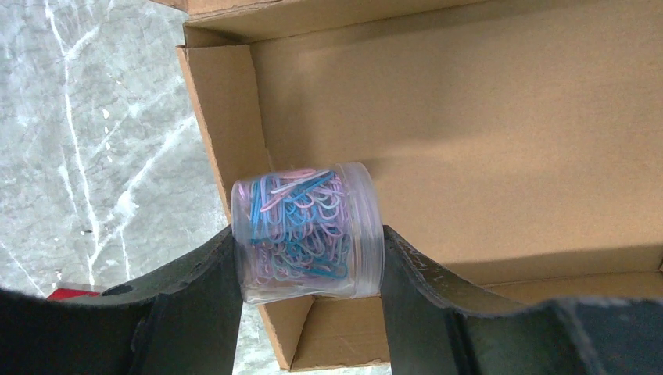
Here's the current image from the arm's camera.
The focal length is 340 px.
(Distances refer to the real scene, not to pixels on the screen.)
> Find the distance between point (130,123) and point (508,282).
10.6 inches.
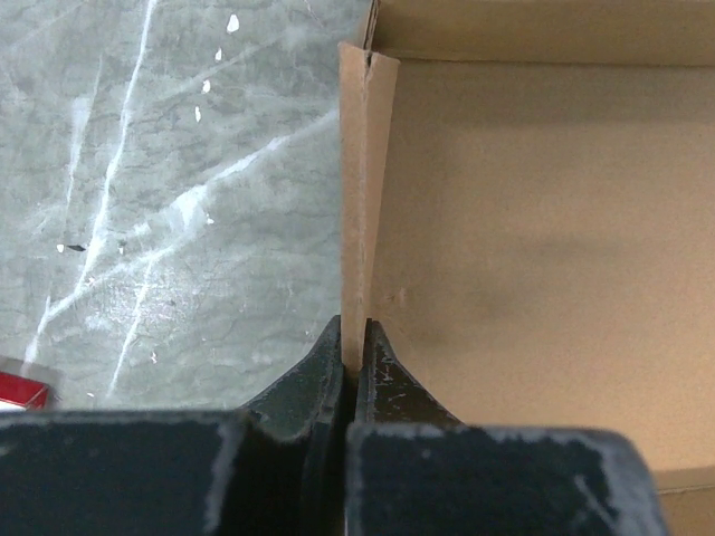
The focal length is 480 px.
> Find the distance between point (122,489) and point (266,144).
5.7 inches.
